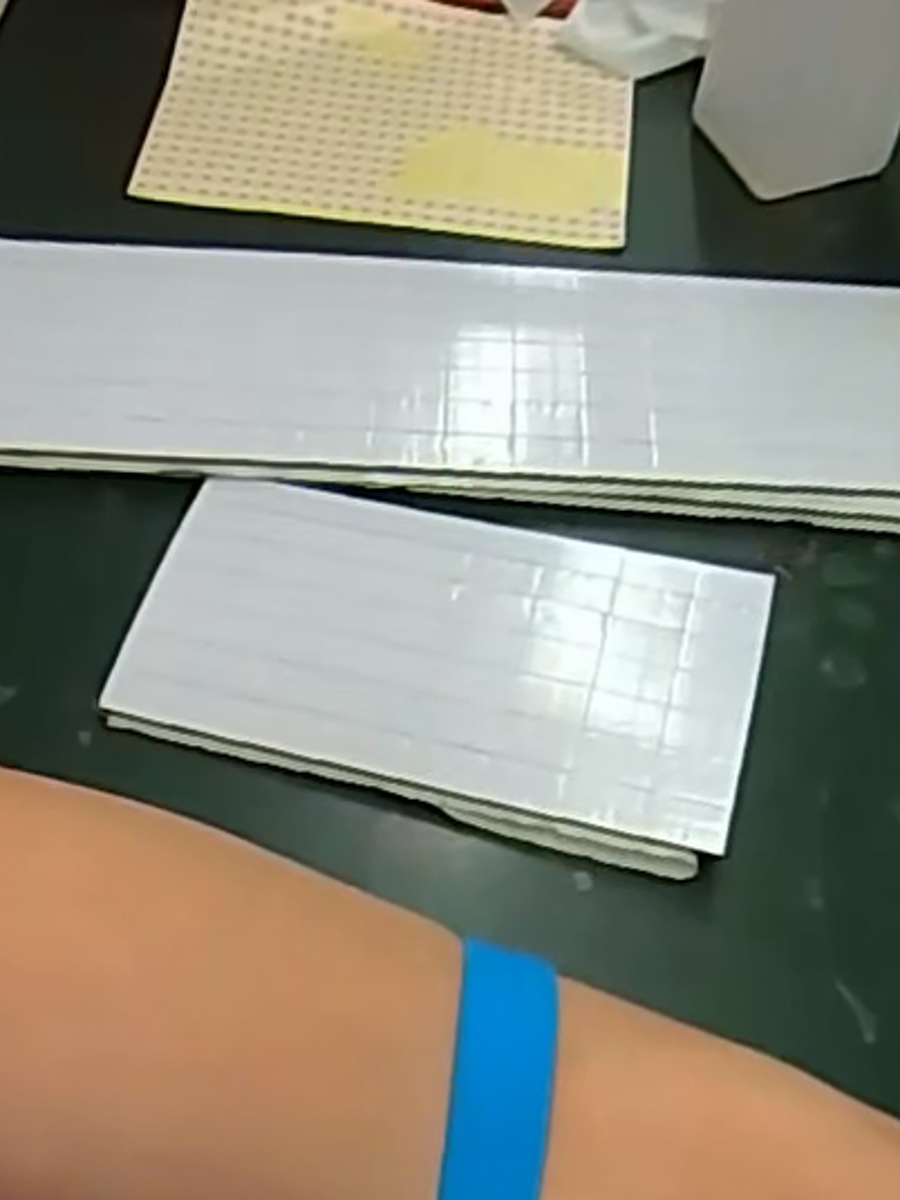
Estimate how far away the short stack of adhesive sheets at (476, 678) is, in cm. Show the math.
Edges: (134, 616), (749, 731)
Real size: about 16.6 cm
Size in the image = sqrt((749 - 134)^2 + (731 - 616)^2) = 626 px
Focal length: about 1450 px
Distance from the camera = focal length * real size / size in the image = 1450 * 16.6 / 626 = 38.5 cm
